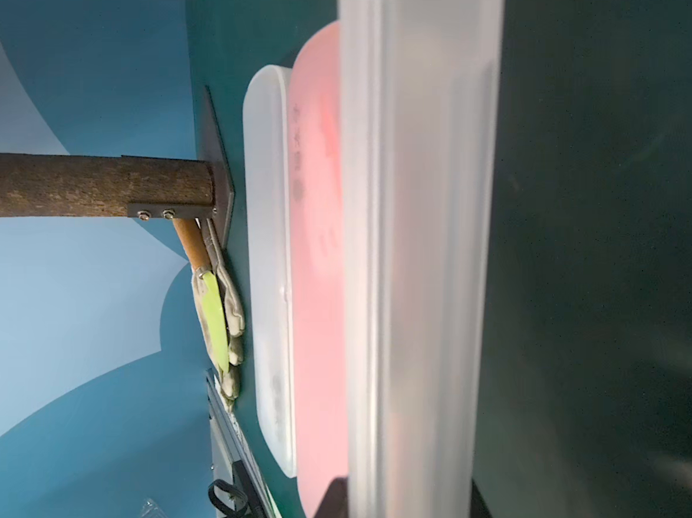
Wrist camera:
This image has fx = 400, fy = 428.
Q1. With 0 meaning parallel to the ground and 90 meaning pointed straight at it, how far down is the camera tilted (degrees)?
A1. 27 deg.

